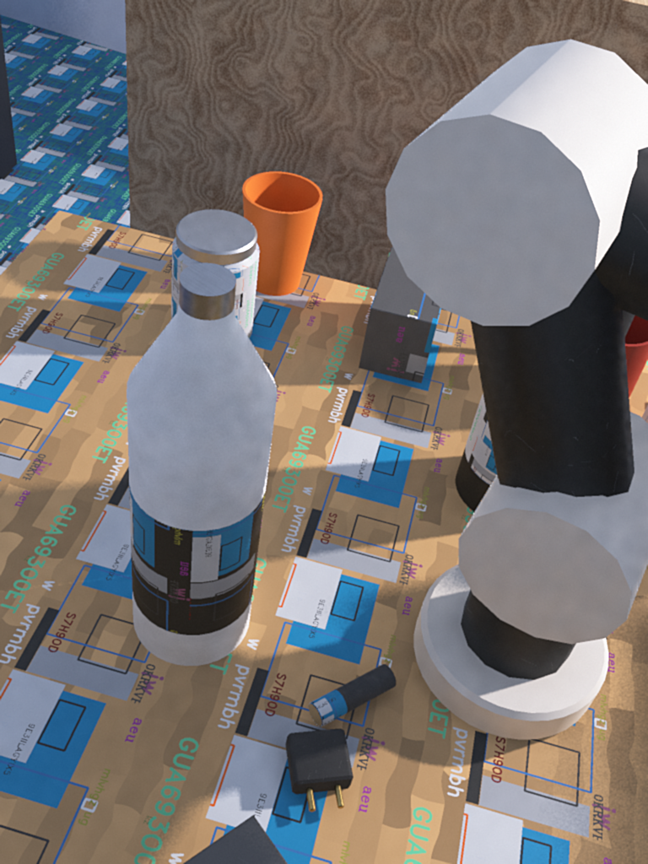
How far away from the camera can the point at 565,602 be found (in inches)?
22.20

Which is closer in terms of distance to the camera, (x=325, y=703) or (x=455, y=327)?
(x=325, y=703)

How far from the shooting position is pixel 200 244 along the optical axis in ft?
2.790

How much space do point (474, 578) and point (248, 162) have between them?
815 millimetres

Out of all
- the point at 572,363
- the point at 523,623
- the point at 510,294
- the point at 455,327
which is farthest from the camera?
the point at 455,327

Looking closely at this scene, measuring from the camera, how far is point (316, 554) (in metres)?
0.763

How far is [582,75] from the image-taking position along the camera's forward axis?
45.5cm

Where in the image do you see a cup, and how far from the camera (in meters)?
(281, 228), 0.940 meters

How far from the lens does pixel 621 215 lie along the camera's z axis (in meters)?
0.451

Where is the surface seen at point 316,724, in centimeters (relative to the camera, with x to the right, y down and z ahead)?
(-0.5, 20.6, 65.3)

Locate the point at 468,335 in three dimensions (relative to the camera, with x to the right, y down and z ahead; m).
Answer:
(0.157, -0.105, 1.005)

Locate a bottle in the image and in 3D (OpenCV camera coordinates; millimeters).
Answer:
(197, 474), at (-73, 25, 533)

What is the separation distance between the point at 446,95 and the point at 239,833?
0.881 metres

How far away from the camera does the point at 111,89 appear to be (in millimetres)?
3182

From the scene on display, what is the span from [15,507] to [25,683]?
164 mm

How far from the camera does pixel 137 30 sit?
115.5 centimetres

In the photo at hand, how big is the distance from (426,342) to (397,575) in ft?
0.828

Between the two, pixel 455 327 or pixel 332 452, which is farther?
pixel 455 327

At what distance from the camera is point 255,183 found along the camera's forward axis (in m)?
0.974
